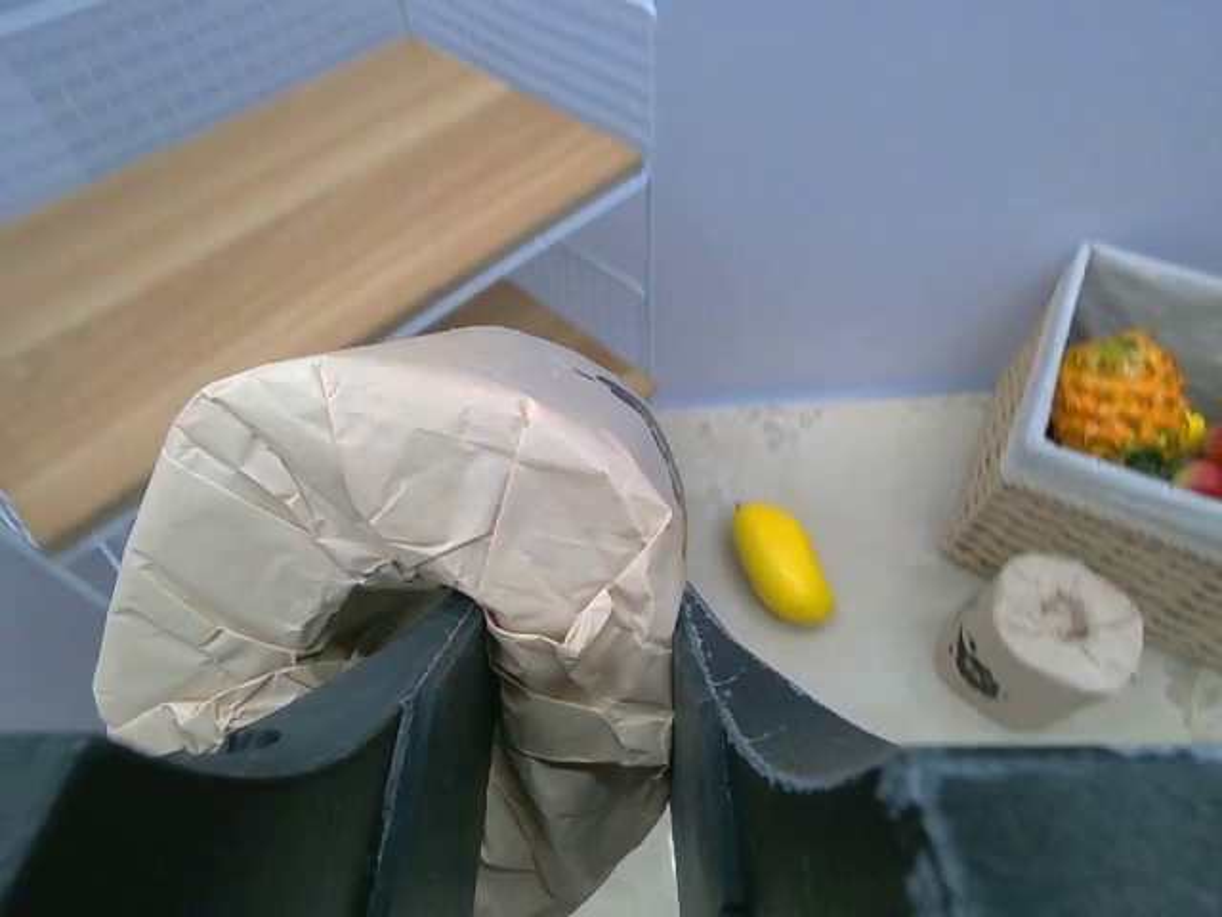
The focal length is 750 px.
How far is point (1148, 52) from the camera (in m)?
0.532
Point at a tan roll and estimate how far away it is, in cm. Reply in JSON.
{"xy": [1045, 644], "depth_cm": 52.3}
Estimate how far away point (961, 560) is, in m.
0.672
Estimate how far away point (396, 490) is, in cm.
11.4
